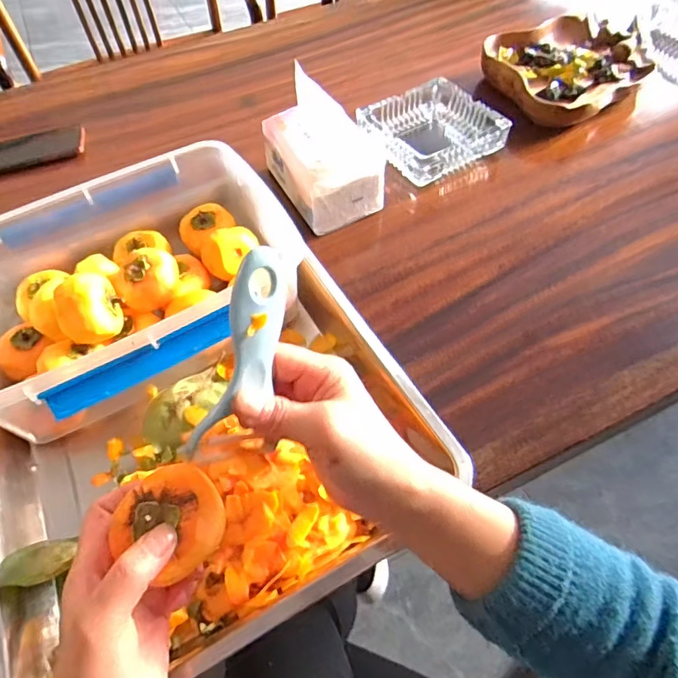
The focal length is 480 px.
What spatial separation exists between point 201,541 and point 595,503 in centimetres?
111.5

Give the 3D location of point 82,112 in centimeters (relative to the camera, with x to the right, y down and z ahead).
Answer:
(-41.4, -36.7, 73.6)

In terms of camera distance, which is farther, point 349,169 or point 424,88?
point 424,88

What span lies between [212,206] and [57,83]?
20.78 inches

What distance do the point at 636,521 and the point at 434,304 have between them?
92.5cm

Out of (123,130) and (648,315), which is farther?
(123,130)

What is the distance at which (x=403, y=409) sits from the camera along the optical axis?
0.418 m

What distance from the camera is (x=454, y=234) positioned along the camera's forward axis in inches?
22.56

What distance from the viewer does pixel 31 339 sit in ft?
1.453

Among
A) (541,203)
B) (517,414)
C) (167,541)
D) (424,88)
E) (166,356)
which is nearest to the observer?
(167,541)

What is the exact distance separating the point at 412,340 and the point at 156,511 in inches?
11.76

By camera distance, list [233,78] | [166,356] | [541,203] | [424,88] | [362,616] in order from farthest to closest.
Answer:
[362,616]
[233,78]
[424,88]
[541,203]
[166,356]

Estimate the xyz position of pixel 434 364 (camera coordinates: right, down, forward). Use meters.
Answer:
(0.093, 0.023, 0.480)

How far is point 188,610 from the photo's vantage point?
35.2cm

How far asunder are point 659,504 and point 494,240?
0.936 meters

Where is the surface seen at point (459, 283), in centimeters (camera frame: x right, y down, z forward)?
(13.2, -6.2, 53.3)

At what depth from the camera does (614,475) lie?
46.50 inches

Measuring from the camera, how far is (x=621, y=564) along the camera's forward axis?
11.64 inches

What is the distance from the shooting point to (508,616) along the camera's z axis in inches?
10.82

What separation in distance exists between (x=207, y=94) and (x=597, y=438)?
2.384 feet

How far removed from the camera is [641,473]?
1.188m

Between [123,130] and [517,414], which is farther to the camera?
[123,130]

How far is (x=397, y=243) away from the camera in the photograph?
0.574 m
